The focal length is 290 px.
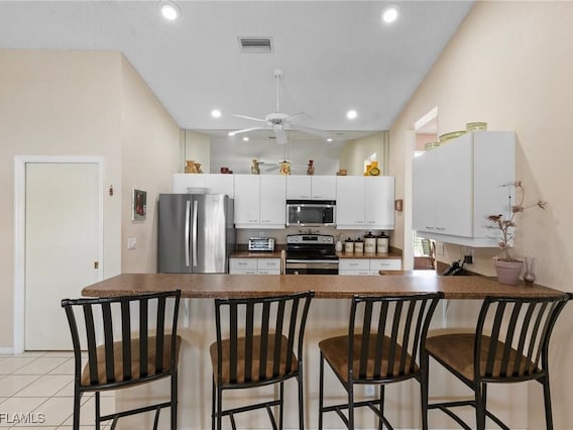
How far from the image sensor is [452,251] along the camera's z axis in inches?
111

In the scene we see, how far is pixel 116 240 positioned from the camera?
305 centimetres

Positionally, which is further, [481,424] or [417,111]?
[417,111]

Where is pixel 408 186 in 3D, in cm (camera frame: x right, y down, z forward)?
(169, -40, 397)

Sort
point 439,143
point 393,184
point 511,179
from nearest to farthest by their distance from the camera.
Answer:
point 511,179 → point 439,143 → point 393,184

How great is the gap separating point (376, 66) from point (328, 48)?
2.02ft

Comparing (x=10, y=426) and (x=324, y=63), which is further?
(x=324, y=63)

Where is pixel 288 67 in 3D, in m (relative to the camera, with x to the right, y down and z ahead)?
(0.02, -1.63, 3.21)

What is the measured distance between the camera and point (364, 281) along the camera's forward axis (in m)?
1.82

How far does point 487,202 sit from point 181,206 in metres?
3.50

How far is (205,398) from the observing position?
1.92 metres

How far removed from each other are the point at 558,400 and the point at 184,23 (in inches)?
152

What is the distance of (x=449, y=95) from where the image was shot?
9.15ft

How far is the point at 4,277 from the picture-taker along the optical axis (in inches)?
124

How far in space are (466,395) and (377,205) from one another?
9.64 ft

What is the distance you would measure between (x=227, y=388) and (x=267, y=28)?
2855 millimetres

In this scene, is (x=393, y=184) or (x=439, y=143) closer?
(x=439, y=143)

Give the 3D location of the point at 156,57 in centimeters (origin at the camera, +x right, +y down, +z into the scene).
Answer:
(-137, -167, 313)

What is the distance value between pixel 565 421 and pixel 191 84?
437cm

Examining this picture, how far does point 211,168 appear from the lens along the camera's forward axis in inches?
194

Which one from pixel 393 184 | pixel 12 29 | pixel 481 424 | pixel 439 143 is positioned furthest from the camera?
pixel 393 184

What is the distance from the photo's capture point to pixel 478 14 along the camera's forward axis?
234 centimetres

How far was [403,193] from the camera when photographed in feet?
13.5
